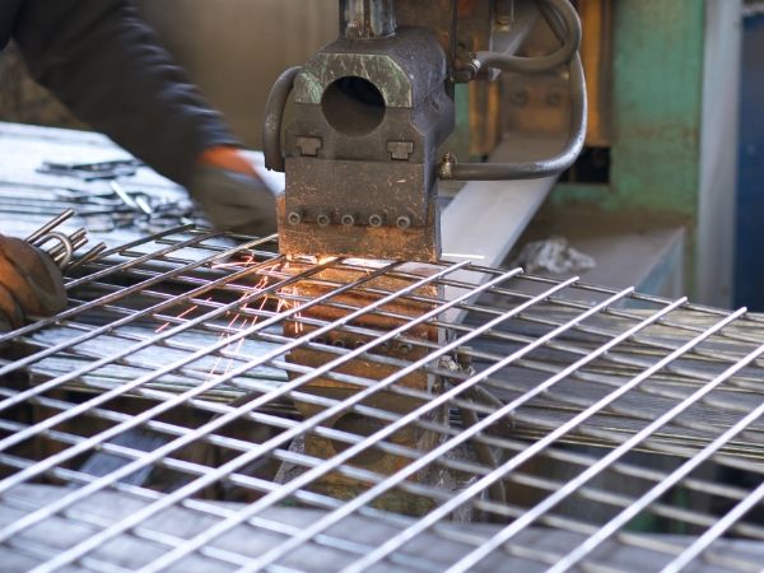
Query: Estimate the distance between the camera and the work glove @ (233, 192). Measure in feet.
Result: 8.1
Query: How much distance separates the camera from the rusty metal machine part @ (368, 149), in feet?
Result: 7.2
Query: Check: the metal pipe @ (539, 164) nearer than 16 ft to camera? Answer yes or no.
Result: yes
